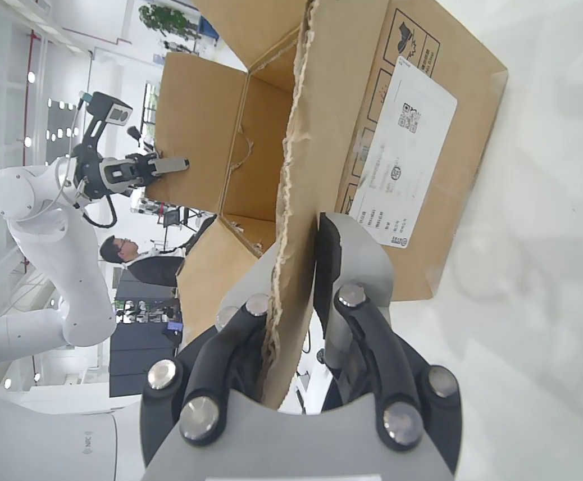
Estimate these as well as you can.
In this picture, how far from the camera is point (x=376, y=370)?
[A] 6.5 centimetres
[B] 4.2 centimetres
[A] 6.5 centimetres
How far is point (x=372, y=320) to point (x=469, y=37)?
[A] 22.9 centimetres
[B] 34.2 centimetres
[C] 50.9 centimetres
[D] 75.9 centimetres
[A] 22.9 centimetres
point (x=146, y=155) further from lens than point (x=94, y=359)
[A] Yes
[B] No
[B] No
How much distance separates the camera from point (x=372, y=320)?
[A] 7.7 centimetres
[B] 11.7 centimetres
[A] 7.7 centimetres
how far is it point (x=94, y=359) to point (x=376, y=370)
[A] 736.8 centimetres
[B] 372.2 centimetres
[A] 736.8 centimetres
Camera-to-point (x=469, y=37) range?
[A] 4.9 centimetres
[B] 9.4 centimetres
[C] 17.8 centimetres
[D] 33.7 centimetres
[C] 17.8 centimetres
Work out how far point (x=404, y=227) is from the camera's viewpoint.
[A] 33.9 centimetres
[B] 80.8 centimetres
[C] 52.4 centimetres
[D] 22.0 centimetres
[D] 22.0 centimetres
